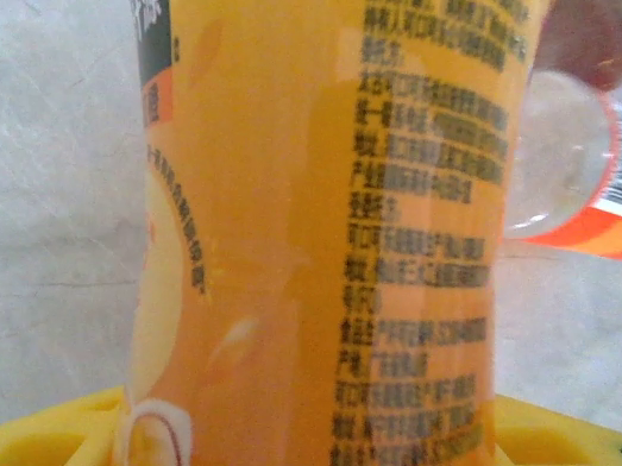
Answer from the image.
In terms of distance to the camera, between the spot at [327, 82] and the spot at [102, 57] the larger belongs to the spot at [102, 57].
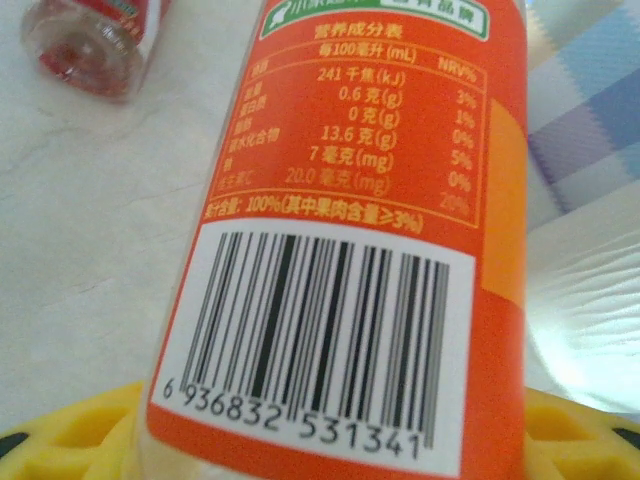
In terms of distance to the camera, between the spot at [293, 381] and the spot at [558, 280] the larger belongs to the spot at [558, 280].
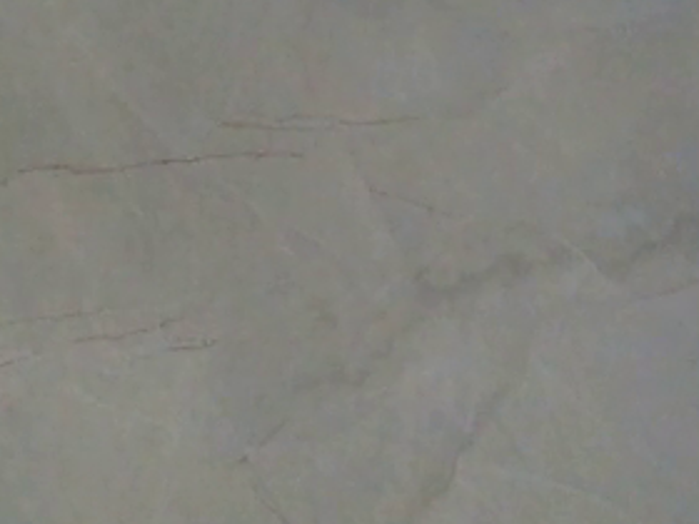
In terms of distance to the camera, between the spot at [148, 365] and the spot at [405, 310] the larger belongs to the spot at [405, 310].
